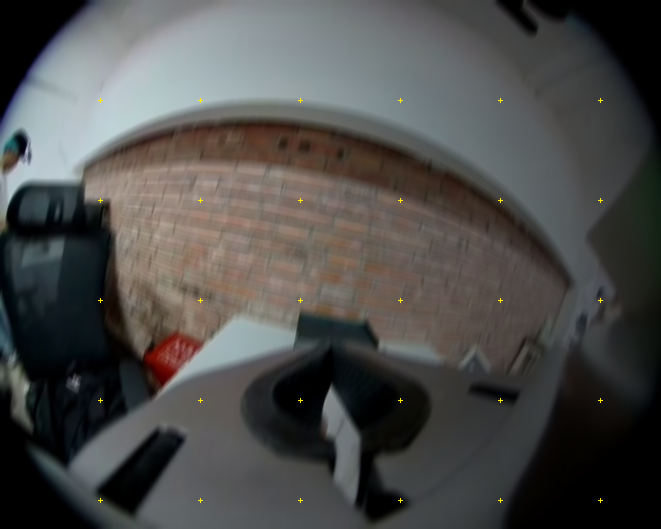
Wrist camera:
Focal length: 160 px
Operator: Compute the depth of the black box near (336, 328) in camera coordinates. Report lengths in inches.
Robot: 18.9 inches.
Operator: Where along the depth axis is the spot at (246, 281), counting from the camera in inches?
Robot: 20.0 inches.
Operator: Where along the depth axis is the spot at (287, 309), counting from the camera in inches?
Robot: 20.9 inches.
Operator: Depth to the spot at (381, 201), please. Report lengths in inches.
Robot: 19.0 inches.
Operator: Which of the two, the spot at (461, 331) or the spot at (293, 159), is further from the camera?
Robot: The spot at (461, 331).
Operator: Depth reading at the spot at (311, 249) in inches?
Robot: 19.7 inches.
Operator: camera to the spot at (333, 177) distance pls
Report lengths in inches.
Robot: 18.4 inches.
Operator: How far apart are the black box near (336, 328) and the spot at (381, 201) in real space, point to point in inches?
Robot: 17.6 inches.
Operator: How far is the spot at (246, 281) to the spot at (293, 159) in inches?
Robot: 17.6 inches.
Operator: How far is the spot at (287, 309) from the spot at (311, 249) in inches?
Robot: 9.0 inches.
